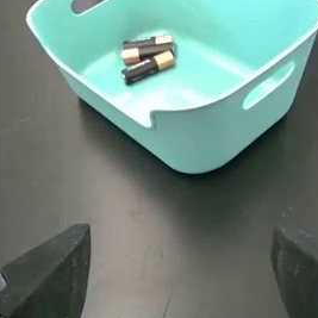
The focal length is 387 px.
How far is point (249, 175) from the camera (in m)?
0.300
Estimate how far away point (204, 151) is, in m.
0.272
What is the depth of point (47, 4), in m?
0.349
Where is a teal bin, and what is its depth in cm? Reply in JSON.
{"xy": [180, 60], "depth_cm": 40.9}
